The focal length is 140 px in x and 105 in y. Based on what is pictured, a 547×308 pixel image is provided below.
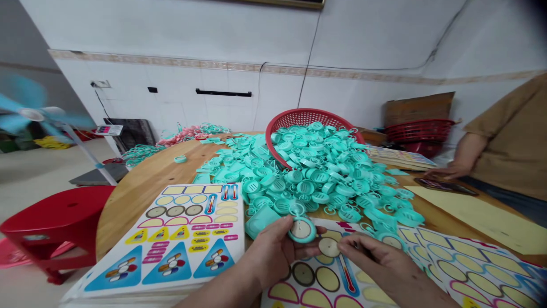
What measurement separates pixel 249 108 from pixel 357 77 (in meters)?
1.16

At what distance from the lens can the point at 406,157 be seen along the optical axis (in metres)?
0.81

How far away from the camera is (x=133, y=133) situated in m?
1.45

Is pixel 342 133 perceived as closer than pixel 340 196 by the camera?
No

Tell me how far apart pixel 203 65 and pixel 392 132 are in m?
2.07

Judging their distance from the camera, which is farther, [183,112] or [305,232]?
[183,112]

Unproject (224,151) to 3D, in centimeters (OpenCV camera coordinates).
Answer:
(-24.6, -1.7, 67.7)

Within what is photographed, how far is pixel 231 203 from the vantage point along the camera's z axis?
331 millimetres

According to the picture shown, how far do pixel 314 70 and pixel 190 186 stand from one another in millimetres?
1684

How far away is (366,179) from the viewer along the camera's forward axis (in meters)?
0.46

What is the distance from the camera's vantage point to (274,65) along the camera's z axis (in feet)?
4.33

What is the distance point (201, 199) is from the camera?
33.1 cm

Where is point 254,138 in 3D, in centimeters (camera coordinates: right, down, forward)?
(-9.9, -10.6, 70.4)

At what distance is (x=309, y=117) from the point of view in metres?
0.65

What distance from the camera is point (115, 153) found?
60.65 inches

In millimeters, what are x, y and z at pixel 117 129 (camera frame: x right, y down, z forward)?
(-1634, -343, 1320)

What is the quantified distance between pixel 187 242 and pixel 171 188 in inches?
7.90

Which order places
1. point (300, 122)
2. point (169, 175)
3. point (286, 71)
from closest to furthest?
point (169, 175), point (300, 122), point (286, 71)

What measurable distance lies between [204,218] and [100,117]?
2.00m

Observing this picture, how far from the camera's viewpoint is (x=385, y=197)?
1.529ft

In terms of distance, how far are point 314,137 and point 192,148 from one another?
0.62 metres

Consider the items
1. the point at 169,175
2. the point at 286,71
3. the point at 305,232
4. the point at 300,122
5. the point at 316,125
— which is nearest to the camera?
the point at 305,232
